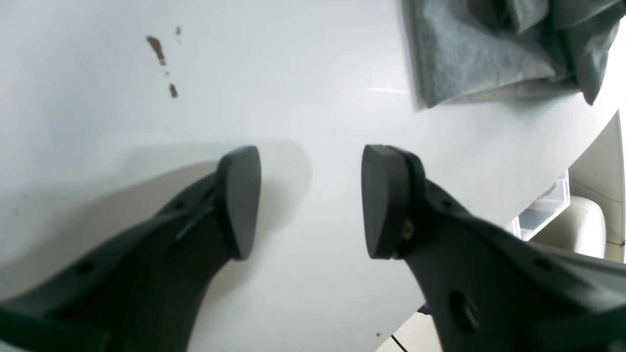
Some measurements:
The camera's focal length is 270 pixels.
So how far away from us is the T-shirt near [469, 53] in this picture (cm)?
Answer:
17.4
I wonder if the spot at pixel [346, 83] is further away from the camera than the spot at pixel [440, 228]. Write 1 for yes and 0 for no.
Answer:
1
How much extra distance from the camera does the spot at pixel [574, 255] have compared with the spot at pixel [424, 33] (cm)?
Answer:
8.1
